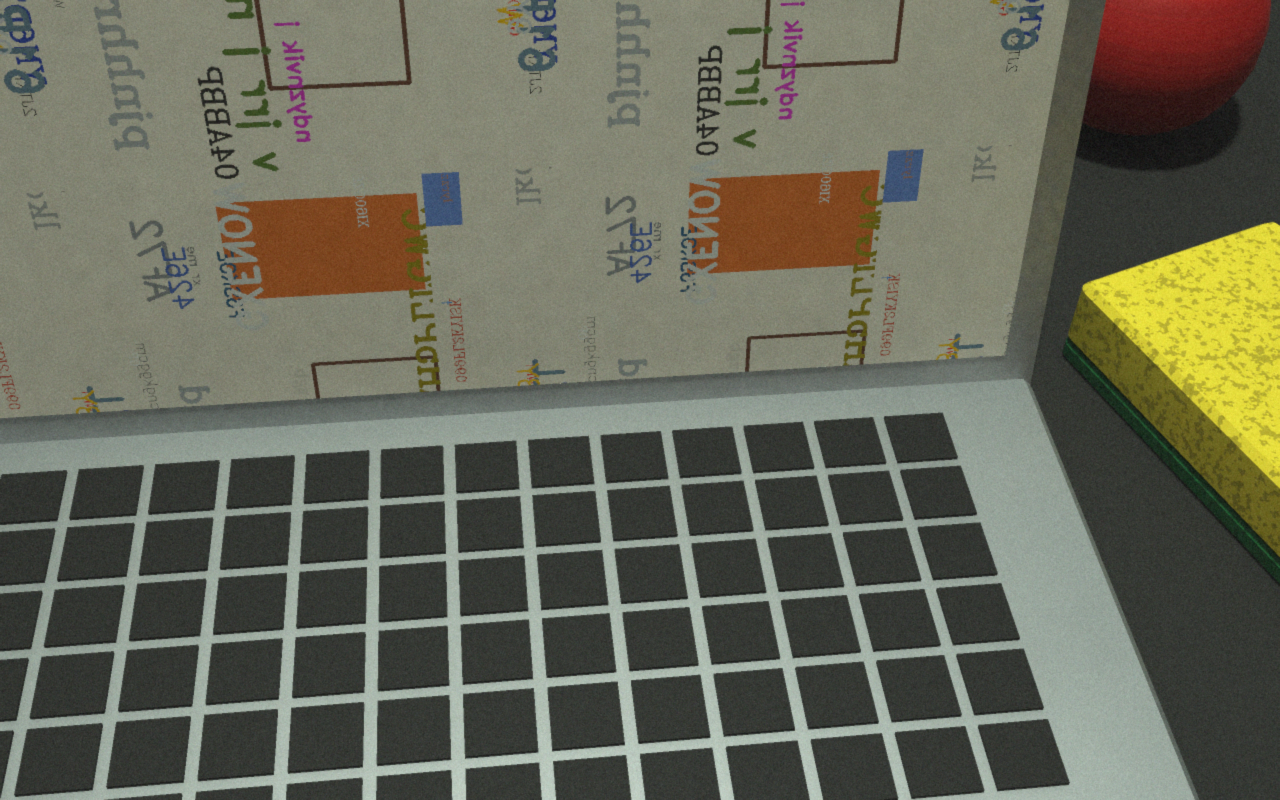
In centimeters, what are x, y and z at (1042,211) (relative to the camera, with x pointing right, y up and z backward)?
(10.2, 4.8, -38.0)

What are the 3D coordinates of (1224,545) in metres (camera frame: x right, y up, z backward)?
(0.151, -0.038, -0.388)

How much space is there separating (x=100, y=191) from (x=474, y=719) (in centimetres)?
14.9

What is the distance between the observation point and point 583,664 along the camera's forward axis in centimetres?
34.3

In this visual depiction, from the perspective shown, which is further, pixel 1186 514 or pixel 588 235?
pixel 1186 514

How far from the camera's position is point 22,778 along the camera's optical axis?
1.049 feet

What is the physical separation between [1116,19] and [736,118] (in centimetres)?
17.4

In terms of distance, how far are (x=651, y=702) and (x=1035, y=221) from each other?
0.157 m

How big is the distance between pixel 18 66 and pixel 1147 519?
29.6 centimetres

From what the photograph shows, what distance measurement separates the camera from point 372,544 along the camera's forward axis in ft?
1.204

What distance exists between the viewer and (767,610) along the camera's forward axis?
0.355 meters

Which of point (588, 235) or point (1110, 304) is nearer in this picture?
point (588, 235)

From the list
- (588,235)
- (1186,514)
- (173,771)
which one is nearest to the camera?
(173,771)

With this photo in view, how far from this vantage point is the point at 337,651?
344mm

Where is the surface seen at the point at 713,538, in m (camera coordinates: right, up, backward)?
(0.018, -0.034, -0.371)

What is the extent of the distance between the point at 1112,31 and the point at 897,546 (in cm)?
19.7

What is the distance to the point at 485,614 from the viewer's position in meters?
0.353

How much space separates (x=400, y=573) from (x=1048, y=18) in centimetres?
20.1

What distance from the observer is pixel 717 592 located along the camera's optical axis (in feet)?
1.175

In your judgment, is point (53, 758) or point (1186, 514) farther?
point (1186, 514)

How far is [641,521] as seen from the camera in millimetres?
373

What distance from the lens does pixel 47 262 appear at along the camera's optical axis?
1.171ft

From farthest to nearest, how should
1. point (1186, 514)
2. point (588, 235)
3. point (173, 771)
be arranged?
1. point (1186, 514)
2. point (588, 235)
3. point (173, 771)
